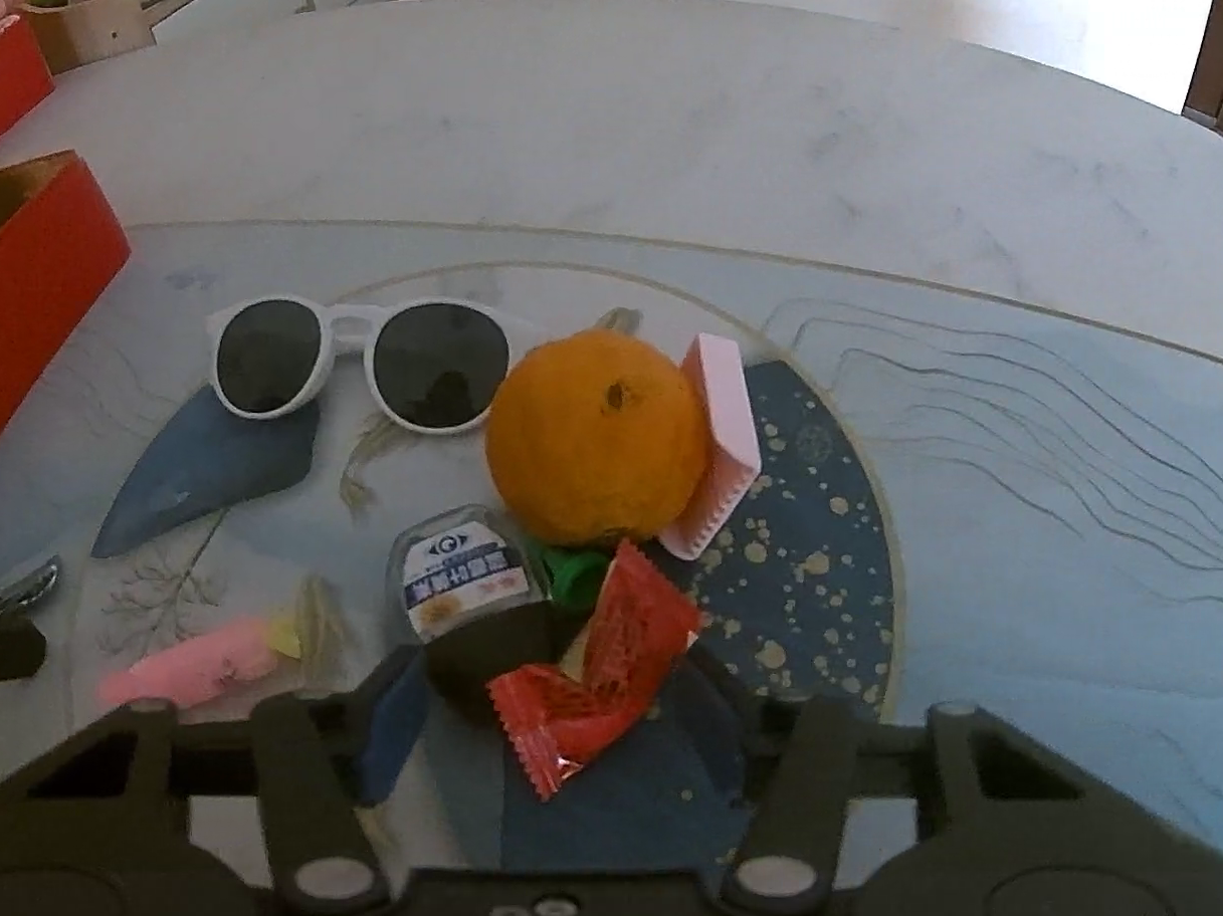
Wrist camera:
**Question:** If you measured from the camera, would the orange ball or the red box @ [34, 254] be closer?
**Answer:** orange ball

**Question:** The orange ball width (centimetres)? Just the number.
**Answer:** 5.2

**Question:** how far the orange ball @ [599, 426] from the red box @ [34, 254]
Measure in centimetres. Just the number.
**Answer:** 27.3

